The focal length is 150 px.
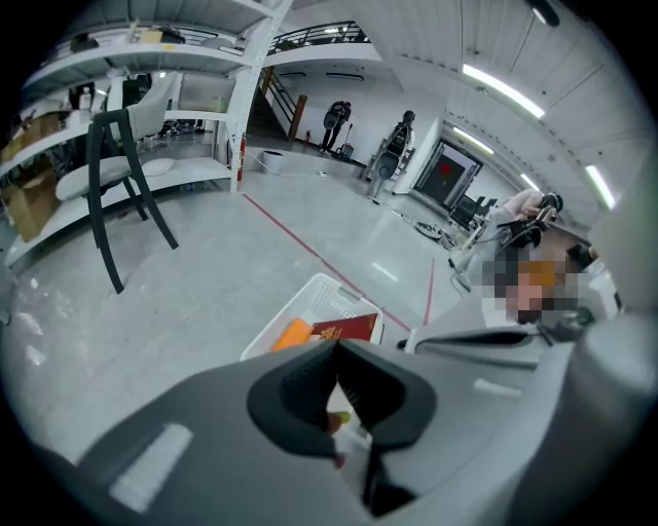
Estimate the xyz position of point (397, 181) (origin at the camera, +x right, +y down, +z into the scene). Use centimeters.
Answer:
(159.2, -203.3, 348.5)

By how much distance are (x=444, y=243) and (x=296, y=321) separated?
2.456m

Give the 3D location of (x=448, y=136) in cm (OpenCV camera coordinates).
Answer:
(374.4, -412.1, 350.2)

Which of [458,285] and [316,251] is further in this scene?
[458,285]

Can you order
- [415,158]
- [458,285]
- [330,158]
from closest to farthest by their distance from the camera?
1. [458,285]
2. [330,158]
3. [415,158]

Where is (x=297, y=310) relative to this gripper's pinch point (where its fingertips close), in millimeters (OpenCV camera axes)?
(-127, 108, 379)

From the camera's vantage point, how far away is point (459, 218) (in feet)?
8.619

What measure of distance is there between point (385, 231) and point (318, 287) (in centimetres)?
126.7

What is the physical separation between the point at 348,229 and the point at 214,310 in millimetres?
1087

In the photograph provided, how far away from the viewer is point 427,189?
19.146 feet

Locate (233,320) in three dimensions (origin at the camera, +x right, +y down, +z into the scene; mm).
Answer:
(-362, 211, 485)

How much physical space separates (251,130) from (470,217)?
200.47 inches

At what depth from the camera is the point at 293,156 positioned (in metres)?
1.914

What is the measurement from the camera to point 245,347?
0.436 meters

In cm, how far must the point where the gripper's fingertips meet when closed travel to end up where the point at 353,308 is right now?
42.6

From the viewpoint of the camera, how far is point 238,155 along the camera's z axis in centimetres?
93.3

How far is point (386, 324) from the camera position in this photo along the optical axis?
28.18 inches

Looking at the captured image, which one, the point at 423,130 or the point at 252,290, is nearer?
the point at 252,290

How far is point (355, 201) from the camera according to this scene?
1976mm

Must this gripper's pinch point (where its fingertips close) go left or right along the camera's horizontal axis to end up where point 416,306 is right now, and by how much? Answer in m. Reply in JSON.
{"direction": "right", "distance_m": 0.515}

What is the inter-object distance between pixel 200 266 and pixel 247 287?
0.815 feet

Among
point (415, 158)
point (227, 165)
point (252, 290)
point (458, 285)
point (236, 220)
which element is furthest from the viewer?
point (415, 158)

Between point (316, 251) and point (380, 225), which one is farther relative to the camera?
point (380, 225)

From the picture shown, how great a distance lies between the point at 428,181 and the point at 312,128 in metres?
5.086

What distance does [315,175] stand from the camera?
7.762 feet

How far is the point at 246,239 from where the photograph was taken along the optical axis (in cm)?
79.0

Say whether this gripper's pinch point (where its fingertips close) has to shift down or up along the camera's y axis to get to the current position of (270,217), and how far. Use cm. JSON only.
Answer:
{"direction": "up", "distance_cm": 37.1}
